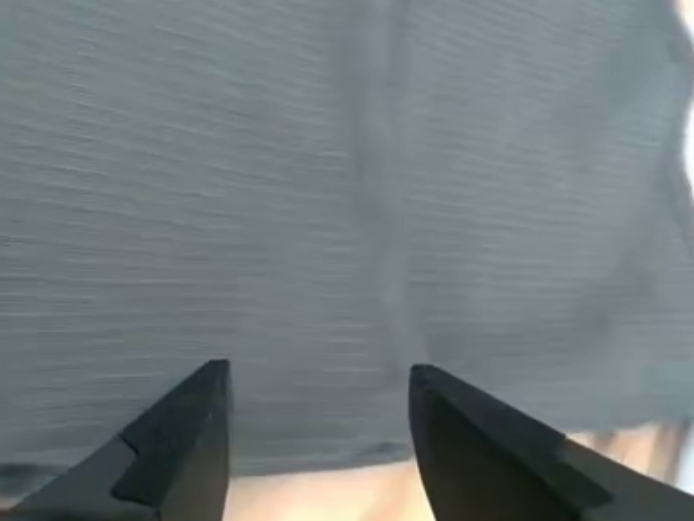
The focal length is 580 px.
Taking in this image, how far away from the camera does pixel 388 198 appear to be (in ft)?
0.62

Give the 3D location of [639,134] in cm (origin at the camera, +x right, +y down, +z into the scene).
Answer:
(12.5, -5.4, 27.1)

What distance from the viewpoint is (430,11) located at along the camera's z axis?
0.695ft

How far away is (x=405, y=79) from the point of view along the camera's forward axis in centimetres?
20.1

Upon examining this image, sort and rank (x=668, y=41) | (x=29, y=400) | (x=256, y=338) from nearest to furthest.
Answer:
(x=29, y=400)
(x=256, y=338)
(x=668, y=41)

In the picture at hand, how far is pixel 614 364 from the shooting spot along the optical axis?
0.24m

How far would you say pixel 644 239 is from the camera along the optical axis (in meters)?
0.26

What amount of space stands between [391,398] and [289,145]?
0.08 meters

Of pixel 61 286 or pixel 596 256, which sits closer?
pixel 61 286

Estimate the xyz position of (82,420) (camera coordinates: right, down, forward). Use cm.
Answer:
(-6.2, 3.8, 12.8)

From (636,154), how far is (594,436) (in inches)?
4.80

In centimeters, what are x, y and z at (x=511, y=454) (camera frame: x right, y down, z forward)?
(2.0, 2.4, 7.4)

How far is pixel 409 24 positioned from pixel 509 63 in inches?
1.84

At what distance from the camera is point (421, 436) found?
0.10m

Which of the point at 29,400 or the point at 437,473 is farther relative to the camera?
the point at 29,400

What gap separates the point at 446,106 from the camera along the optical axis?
21.0cm

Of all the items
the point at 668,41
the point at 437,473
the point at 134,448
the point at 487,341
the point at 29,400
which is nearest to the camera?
the point at 134,448

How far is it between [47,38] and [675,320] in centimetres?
26.0

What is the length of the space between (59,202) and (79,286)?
0.02 meters

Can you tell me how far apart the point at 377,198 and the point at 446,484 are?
0.365 feet

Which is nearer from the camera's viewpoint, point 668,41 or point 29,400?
point 29,400

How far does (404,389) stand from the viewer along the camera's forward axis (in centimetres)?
18.0

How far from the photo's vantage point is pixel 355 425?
0.555 feet
